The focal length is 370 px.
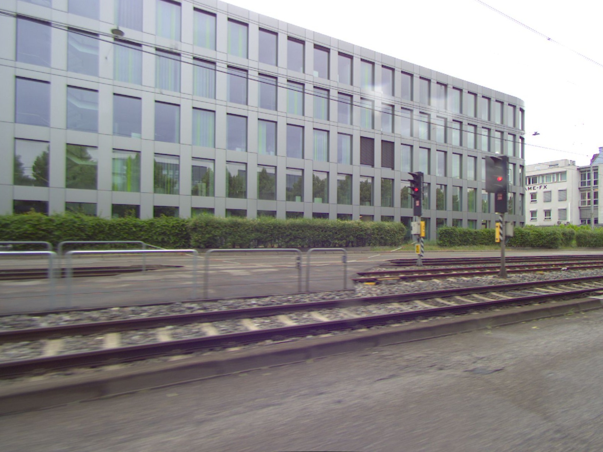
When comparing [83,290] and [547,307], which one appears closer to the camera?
[547,307]

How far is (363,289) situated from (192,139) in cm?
2281

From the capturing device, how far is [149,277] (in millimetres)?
8944

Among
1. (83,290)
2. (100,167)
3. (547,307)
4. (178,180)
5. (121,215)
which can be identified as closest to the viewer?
(547,307)

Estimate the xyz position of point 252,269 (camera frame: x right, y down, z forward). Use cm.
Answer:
(-143, 123, 1097)

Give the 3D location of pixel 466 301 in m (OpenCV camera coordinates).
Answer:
(3.11, 1.38, 6.85)

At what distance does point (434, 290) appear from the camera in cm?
847

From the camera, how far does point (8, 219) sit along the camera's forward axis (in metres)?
17.4

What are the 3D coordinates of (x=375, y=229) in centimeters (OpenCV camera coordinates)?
(567, 24, 2794)

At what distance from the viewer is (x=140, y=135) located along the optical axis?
25.8 metres

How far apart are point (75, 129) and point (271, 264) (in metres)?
18.8

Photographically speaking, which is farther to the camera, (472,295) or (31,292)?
(472,295)

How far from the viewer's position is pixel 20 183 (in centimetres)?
2281

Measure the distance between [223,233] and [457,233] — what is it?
834 inches

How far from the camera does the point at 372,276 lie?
10375mm

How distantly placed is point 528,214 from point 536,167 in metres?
8.15

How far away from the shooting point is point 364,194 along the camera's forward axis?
7322 centimetres

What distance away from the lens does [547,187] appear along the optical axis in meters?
61.5

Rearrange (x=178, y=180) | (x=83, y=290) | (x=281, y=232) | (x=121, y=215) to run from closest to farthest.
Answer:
(x=83, y=290) → (x=121, y=215) → (x=281, y=232) → (x=178, y=180)

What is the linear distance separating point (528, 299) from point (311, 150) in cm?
2637

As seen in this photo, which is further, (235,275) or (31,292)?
(235,275)

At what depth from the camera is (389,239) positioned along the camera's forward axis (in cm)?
2925

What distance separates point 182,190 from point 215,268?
17283 millimetres
